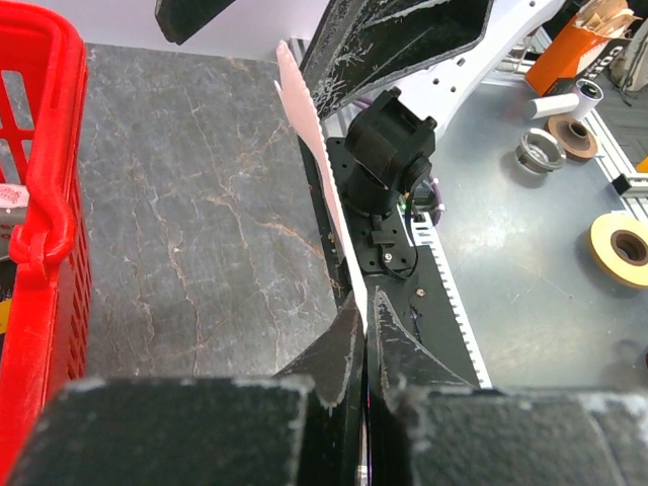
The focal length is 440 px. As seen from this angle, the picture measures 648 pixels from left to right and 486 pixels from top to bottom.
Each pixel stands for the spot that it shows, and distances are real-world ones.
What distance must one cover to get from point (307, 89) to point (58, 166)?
4.95 inches

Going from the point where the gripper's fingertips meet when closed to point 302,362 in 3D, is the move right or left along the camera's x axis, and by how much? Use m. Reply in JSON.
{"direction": "left", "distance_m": 0.019}

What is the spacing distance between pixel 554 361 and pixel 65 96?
0.515 meters

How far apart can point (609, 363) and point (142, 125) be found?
62.5 centimetres

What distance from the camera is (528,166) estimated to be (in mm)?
648

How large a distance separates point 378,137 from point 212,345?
0.249m

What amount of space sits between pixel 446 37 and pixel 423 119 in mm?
269

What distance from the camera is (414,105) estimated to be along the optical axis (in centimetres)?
41.5

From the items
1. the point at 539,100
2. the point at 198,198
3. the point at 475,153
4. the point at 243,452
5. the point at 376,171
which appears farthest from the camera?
the point at 539,100

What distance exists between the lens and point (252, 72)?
62.0cm

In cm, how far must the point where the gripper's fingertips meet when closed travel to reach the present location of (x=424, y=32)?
9.5

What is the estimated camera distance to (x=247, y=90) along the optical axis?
1.968 feet

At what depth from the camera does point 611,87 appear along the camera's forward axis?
100.21 inches

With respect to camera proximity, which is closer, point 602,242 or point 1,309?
point 1,309

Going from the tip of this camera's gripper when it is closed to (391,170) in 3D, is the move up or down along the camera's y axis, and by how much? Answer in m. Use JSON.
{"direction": "up", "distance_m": 0.089}

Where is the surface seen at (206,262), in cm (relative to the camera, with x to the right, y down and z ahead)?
(-11.7, 2.0, 45.5)

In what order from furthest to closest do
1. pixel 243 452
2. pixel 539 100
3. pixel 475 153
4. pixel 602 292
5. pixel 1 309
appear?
pixel 539 100, pixel 475 153, pixel 602 292, pixel 1 309, pixel 243 452

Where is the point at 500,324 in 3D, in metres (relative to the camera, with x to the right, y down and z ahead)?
(0.207, 0.096, 0.493)

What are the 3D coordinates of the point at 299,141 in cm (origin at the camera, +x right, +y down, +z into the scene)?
(-3.1, -13.2, 57.5)

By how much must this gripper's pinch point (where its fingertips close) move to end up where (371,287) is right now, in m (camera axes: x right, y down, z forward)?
(0.037, 0.029, 0.328)

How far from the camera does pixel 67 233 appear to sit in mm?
181

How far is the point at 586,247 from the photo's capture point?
1.945 ft

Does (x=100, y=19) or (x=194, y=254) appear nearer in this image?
(x=194, y=254)

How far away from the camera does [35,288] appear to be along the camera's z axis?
0.175m

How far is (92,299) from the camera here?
41.2cm

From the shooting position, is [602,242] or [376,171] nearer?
[376,171]

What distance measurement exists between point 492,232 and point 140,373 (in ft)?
1.440
